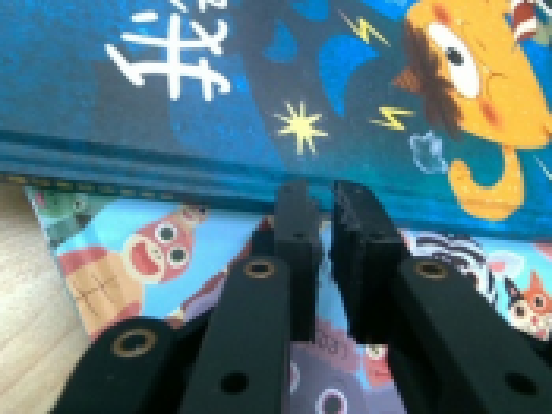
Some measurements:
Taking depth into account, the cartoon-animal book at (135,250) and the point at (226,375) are 57 mm apart.
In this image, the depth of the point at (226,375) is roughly 48 mm.
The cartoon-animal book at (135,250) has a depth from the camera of 96 mm.
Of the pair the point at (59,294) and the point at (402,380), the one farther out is the point at (59,294).
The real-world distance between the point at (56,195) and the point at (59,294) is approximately 30 mm.
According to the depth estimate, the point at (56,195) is 93 mm from the camera.
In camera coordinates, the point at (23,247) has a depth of 106 mm.
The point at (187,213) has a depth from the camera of 102 mm.
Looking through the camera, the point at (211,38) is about 102 mm away.
